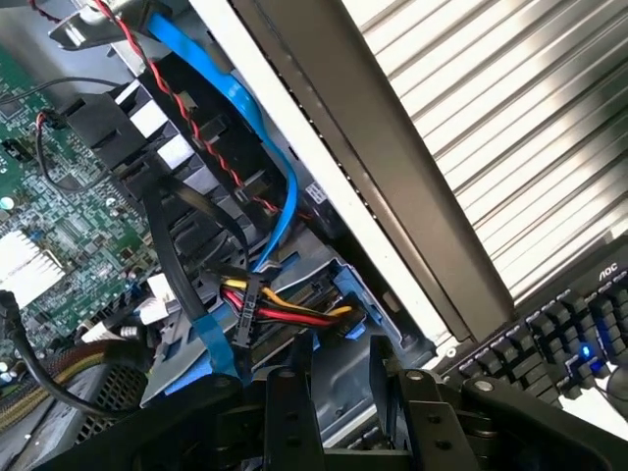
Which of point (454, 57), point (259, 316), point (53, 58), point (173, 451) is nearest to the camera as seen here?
point (173, 451)

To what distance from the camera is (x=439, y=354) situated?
0.605 feet

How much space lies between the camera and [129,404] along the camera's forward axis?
0.261 metres

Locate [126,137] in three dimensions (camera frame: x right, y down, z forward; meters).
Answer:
(-0.099, -0.054, 0.202)

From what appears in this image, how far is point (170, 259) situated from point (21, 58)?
0.736 feet

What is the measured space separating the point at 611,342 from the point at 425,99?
318 millimetres

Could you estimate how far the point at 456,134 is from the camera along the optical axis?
13.65 inches

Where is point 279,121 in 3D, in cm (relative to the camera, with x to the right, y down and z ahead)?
(-1.3, -4.4, 14.3)

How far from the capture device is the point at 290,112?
0.144 meters

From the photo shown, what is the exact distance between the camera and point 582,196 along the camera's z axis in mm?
385

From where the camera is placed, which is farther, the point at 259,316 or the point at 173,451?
the point at 259,316

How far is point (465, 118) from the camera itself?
34.4 centimetres

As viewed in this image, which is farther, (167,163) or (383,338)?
(167,163)

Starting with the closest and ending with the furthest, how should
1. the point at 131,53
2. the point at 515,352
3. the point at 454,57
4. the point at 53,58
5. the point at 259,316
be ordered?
the point at 259,316, the point at 131,53, the point at 53,58, the point at 454,57, the point at 515,352

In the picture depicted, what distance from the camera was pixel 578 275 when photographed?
15.04 inches

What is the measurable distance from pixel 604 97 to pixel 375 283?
1.126 feet

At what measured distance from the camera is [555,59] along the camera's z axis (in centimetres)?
34.3

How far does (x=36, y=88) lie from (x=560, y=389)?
1.764 feet

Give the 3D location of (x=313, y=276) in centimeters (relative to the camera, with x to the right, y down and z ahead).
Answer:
(0.0, 1.7, 18.4)

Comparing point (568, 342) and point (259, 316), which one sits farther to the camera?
point (568, 342)

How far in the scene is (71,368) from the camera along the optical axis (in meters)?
0.224

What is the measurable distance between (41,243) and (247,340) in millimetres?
229

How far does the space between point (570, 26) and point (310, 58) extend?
0.327 meters
